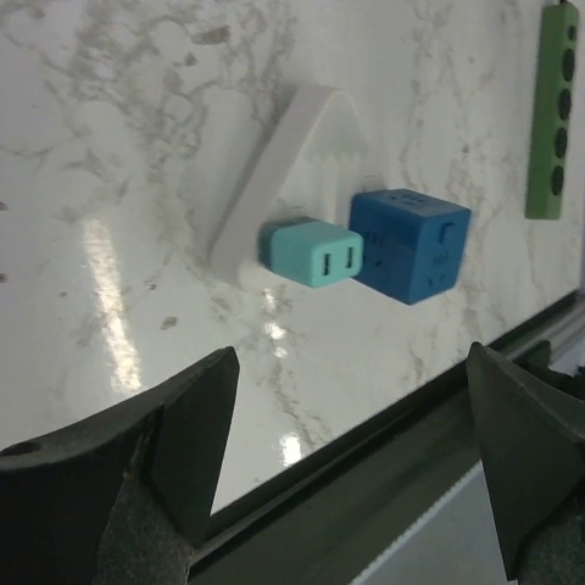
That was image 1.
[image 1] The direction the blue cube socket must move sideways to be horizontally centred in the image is left.
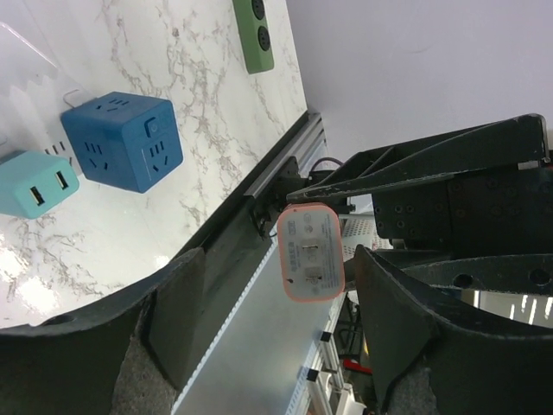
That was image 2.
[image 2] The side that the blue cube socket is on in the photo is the left.
